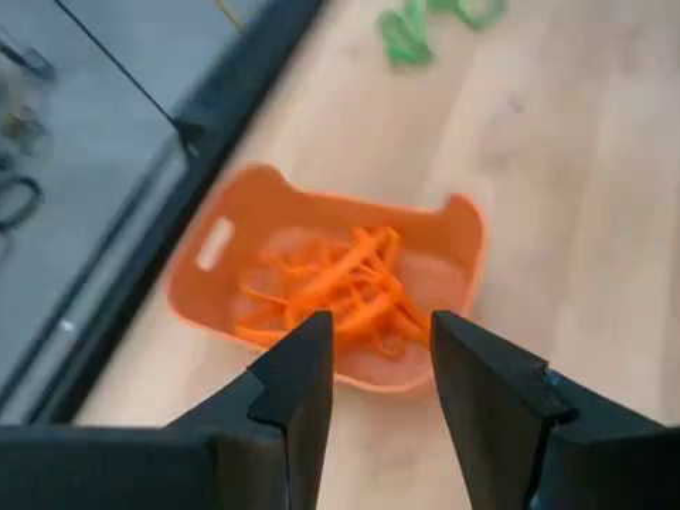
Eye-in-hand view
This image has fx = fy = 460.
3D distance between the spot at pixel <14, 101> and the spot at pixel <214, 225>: 2638 millimeters
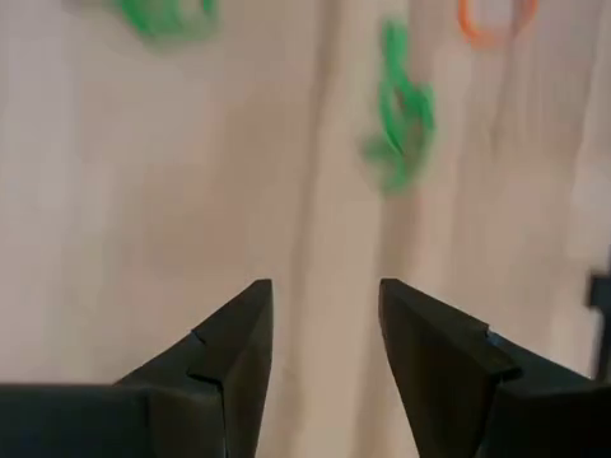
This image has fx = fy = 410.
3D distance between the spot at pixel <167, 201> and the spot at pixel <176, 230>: 15 millimeters
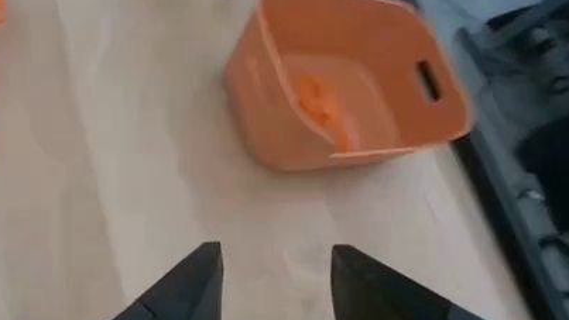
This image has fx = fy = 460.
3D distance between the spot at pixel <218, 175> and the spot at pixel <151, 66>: 75 millimeters
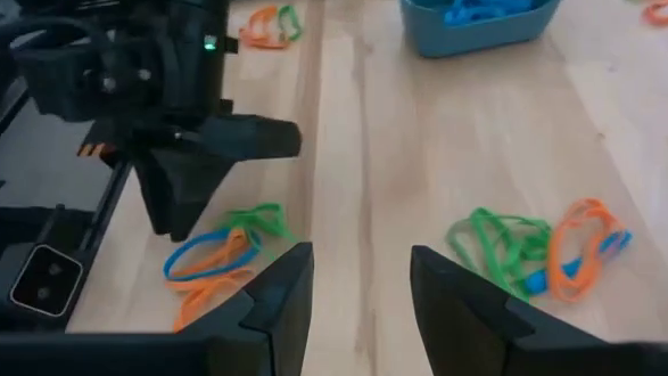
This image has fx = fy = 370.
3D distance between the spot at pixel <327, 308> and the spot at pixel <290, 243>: 58 millimeters
